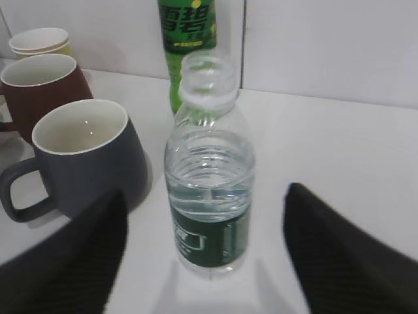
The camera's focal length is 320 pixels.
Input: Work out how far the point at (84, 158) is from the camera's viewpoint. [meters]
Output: 0.225 meters
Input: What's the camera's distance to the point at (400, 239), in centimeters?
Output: 24.8 centimeters
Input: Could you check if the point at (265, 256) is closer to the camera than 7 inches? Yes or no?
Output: No
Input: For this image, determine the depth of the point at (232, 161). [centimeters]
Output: 16.3 centimeters
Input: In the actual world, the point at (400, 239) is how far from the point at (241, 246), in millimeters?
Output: 132 millimeters
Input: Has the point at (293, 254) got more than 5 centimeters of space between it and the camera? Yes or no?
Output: Yes
